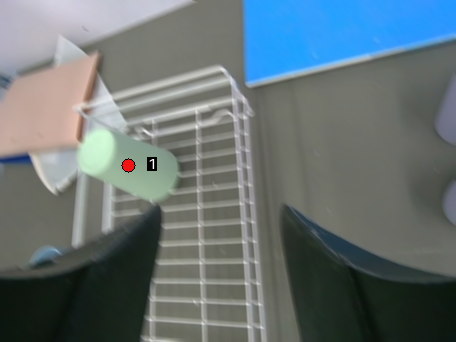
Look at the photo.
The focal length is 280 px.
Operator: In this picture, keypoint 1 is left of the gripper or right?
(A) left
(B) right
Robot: A
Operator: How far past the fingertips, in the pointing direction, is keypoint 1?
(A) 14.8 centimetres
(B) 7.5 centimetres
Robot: A
